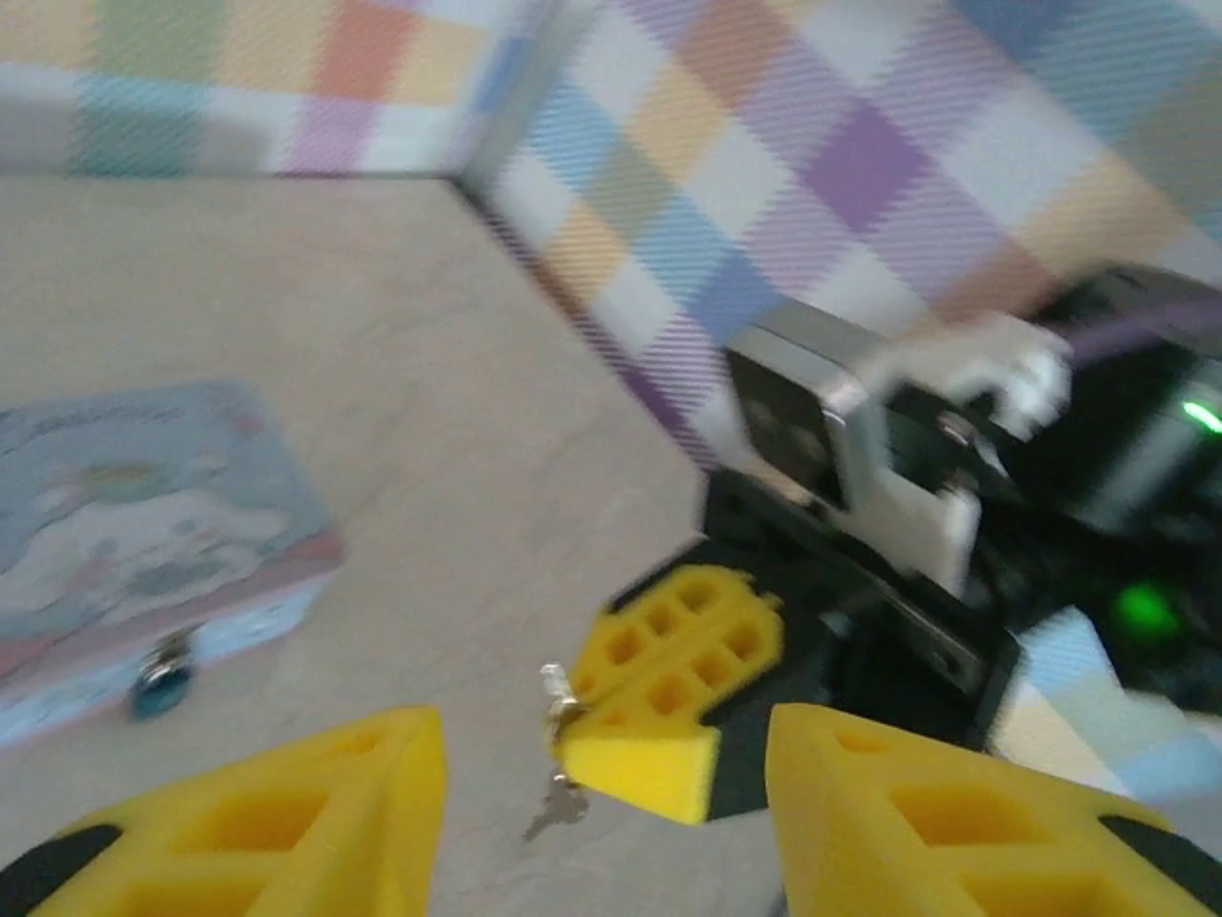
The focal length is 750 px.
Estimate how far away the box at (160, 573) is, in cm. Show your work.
Physical size ≈ 15.1 cm
Edges: (136, 393), (178, 698)
Apparent size = √((178 - 136)² + (698 - 393)²) = 308 px
Depth = focal length × physical size / apparent size = 750 × 15.1 / 308 = 36.8 cm
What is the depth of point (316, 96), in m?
0.653
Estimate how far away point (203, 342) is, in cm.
51.4
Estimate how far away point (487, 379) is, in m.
0.670
